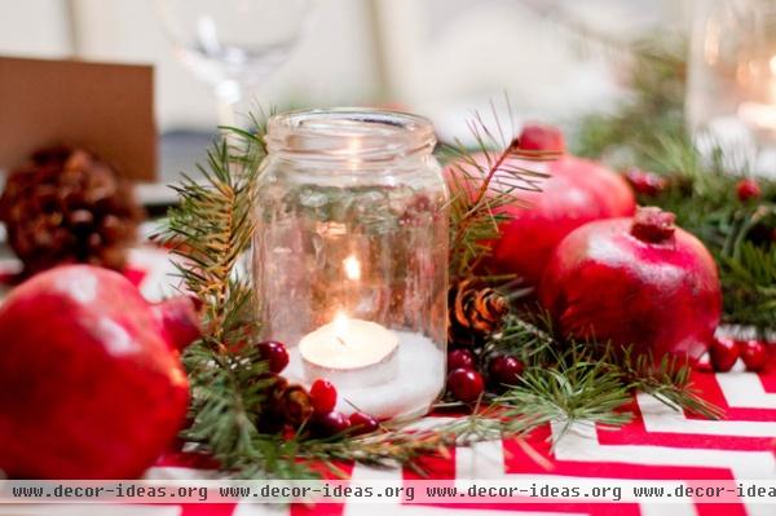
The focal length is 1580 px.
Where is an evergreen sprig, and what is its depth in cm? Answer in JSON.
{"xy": [586, 378], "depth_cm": 60.6}
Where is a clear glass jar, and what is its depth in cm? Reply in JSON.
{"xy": [355, 256], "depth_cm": 59.9}
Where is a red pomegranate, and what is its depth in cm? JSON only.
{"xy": [552, 204], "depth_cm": 68.6}
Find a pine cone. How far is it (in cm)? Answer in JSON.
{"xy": [474, 313], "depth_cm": 63.0}
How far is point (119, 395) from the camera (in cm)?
52.0
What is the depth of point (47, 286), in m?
0.531
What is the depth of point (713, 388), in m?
0.639
